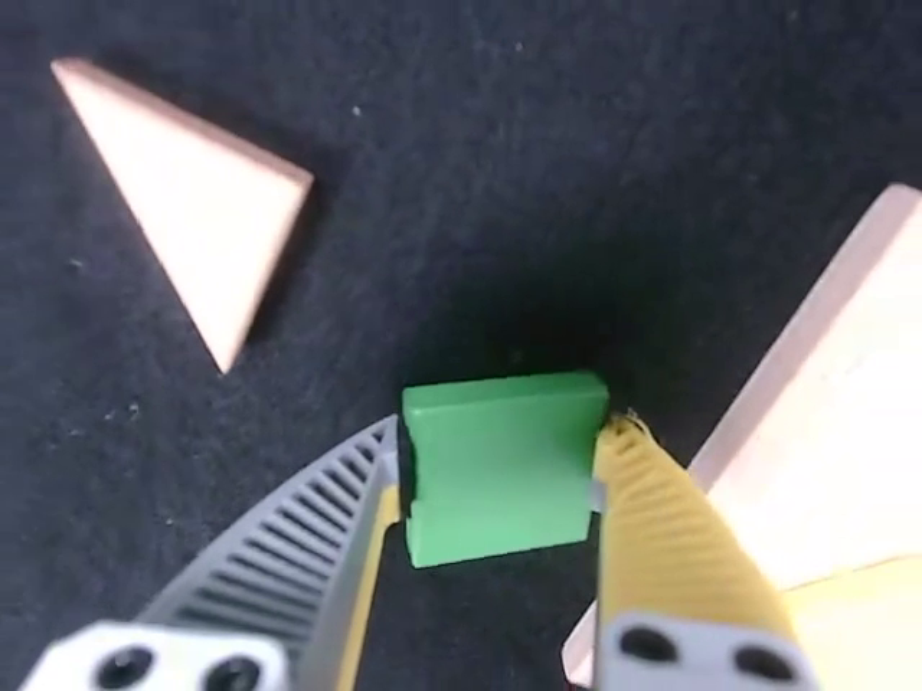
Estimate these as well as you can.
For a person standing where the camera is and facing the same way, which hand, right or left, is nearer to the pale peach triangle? Left.
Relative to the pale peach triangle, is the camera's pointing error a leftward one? No.
